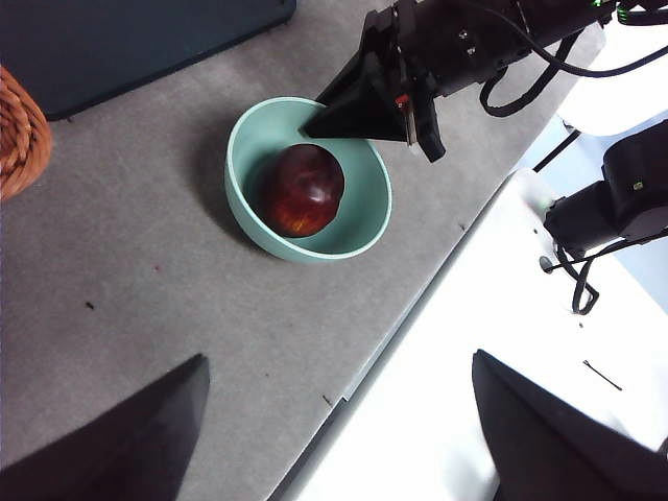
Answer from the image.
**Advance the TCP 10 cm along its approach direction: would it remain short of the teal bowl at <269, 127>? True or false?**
true

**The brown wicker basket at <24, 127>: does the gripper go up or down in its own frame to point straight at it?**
You'd move up.

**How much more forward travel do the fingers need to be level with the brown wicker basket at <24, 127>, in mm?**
I'd say 128 mm.

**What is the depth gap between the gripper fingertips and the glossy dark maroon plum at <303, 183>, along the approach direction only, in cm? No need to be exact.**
Close to 20 cm.

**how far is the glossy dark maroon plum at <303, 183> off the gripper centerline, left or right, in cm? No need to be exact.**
Should be 3 cm to the left.

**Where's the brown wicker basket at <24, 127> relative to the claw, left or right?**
Easy: left.

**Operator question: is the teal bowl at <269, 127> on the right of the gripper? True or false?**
false

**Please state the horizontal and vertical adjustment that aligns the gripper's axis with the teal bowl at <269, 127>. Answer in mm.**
The gripper should go 53 mm to the left and 35 mm up.

